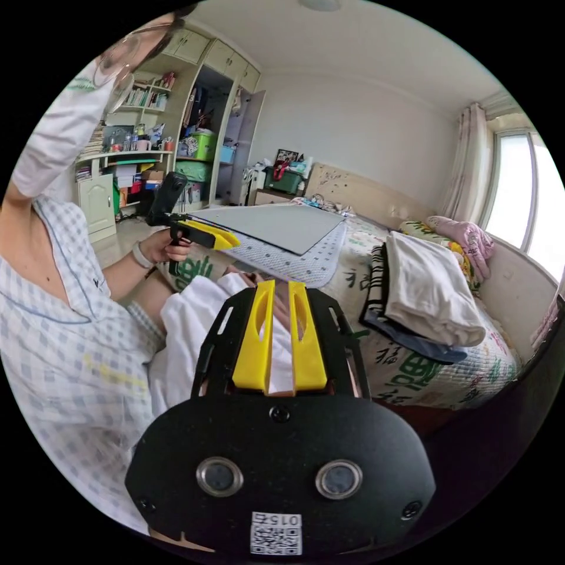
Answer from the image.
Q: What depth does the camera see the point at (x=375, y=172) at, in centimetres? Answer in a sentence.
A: It's roughly 208.7 cm from the lens.
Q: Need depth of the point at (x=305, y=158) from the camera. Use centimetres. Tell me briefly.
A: 230.1 cm or so.
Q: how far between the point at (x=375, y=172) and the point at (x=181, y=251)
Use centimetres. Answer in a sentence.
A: My estimate is 306.4 cm.
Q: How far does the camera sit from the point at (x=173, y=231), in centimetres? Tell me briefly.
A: Approximately 25.0 cm.
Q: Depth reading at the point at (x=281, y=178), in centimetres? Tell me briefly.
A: About 229.9 cm.
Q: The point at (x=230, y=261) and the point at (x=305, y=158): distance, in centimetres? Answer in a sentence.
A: They're about 284.4 cm apart.
